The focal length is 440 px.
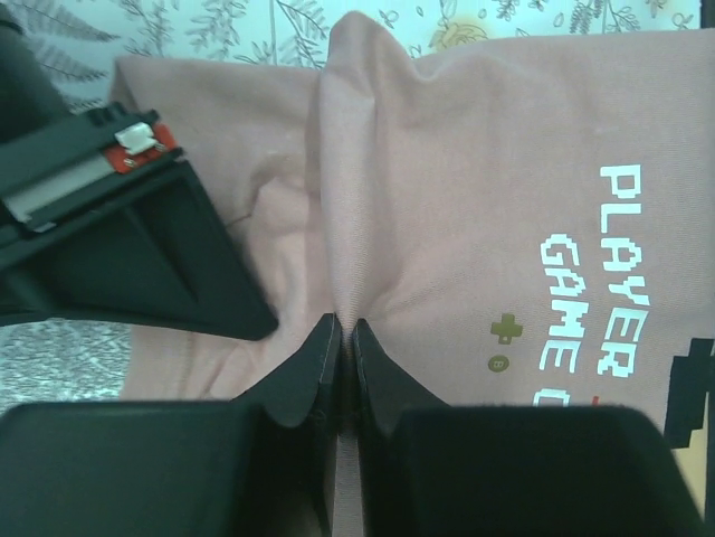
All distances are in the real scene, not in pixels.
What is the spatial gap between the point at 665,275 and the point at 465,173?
9.2 centimetres

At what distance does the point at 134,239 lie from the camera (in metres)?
0.14

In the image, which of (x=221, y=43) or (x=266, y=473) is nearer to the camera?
(x=266, y=473)

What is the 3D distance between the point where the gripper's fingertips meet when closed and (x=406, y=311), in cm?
3.4

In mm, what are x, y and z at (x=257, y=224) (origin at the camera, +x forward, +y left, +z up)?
(190, 39, 21)

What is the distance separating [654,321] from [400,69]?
14.6 centimetres

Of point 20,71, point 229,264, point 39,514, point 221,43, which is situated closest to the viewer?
point 39,514

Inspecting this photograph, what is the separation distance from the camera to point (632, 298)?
0.18m

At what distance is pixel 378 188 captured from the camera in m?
0.17

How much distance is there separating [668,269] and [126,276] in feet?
0.68

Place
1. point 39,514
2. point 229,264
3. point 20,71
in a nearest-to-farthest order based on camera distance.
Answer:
point 39,514 < point 20,71 < point 229,264

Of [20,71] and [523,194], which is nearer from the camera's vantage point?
[20,71]

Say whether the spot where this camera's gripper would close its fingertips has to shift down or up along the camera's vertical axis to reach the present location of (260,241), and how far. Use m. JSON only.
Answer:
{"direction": "up", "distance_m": 0.032}

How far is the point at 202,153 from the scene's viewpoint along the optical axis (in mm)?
190

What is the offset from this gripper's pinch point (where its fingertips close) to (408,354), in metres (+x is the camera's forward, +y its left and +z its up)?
(0.022, -0.025, -0.014)

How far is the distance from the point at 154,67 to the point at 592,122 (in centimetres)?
18.7

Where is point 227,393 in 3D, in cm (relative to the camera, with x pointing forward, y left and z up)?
(19.6, 5.4, -5.4)

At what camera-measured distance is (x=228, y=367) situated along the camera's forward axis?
0.20 metres

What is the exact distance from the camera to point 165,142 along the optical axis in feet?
0.45

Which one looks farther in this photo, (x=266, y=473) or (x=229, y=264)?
(x=229, y=264)

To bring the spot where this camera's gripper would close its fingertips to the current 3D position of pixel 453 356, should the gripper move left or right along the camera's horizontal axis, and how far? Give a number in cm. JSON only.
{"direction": "right", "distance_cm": 4.3}

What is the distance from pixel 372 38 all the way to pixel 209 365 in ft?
0.50

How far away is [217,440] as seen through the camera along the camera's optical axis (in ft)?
0.11

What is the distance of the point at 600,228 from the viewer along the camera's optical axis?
0.18m

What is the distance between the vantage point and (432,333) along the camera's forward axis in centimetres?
17.4

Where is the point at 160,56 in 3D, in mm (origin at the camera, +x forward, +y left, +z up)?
(202, 88, 101)

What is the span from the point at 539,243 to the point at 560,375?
0.06m
